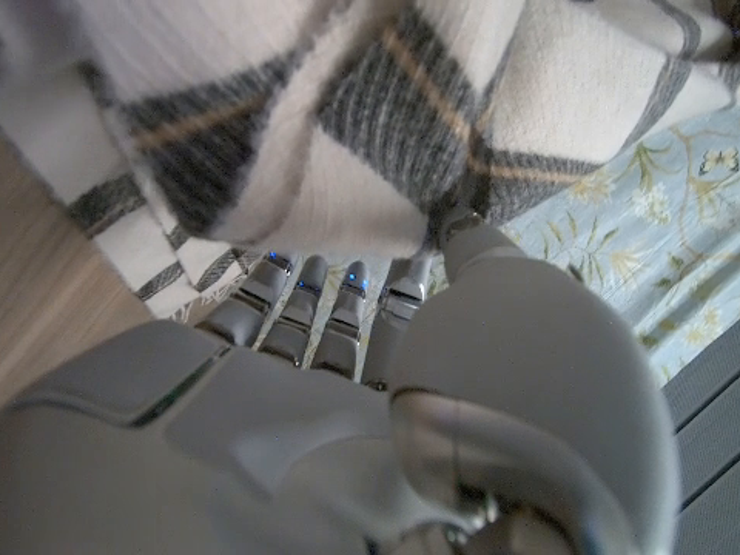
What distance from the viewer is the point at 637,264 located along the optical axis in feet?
2.508

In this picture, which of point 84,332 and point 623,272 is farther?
point 623,272

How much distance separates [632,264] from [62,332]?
94.9 cm

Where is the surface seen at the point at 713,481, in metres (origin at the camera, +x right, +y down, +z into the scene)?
(1.191, 0.659, 1.212)

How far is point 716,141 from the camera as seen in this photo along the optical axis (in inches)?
29.29

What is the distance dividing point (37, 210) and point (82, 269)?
69mm

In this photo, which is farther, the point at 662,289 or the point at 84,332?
the point at 662,289

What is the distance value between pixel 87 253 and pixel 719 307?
1.105 m

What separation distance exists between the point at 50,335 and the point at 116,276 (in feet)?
0.170

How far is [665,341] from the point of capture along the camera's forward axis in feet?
2.578

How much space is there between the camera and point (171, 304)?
39.2cm

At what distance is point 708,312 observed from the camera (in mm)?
782

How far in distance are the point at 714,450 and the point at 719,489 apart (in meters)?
0.115

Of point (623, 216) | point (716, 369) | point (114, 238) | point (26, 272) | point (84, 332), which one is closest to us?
point (26, 272)

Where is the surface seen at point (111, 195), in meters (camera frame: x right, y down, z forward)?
(-0.126, -0.037, 0.165)

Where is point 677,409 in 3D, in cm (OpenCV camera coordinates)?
(117.9, 47.0, 134.2)

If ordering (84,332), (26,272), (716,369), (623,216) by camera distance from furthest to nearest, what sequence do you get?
(716,369) > (623,216) > (84,332) > (26,272)

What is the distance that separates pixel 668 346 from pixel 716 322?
0.368ft

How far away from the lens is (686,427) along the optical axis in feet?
4.267

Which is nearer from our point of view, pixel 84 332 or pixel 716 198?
pixel 84 332

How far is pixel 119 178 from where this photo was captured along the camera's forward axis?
0.525ft

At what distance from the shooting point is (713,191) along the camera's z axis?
755 mm

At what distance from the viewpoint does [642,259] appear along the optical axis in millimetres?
764
